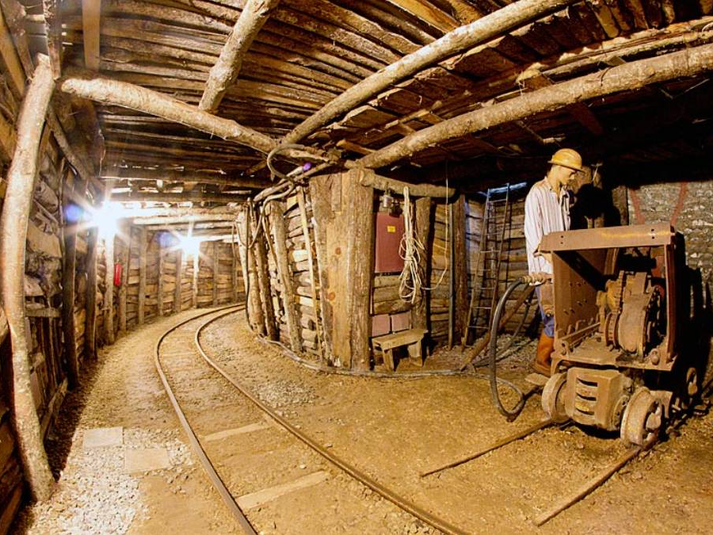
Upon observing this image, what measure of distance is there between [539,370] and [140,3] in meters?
5.09

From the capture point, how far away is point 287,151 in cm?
495

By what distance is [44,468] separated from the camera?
310 cm

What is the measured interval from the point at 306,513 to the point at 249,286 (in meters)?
7.55

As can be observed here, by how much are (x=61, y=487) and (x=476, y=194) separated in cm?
723

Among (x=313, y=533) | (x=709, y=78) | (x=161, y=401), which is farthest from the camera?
(x=161, y=401)

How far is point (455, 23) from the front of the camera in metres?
2.74

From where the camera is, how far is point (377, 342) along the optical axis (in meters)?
5.92

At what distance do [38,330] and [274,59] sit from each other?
360 cm

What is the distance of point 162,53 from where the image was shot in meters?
3.30

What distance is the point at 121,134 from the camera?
514 centimetres

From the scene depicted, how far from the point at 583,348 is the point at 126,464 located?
4.13 meters

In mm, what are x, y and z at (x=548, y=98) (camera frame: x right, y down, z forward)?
(1696, -1480, 3257)

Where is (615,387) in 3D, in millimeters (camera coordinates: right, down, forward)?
(2060, 949, 2877)

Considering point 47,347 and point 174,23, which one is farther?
point 47,347

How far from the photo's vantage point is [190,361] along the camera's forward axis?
291 inches

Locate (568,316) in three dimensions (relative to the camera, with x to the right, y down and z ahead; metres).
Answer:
(1.90, 0.44, 3.29)

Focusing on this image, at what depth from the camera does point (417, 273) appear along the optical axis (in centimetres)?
649

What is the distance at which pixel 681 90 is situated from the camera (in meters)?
3.40

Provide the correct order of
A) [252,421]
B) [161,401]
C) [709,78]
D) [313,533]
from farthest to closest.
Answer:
[161,401]
[252,421]
[709,78]
[313,533]

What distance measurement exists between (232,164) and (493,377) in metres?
5.22

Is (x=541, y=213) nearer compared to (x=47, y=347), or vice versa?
(x=541, y=213)

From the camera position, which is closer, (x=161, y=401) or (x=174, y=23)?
(x=174, y=23)
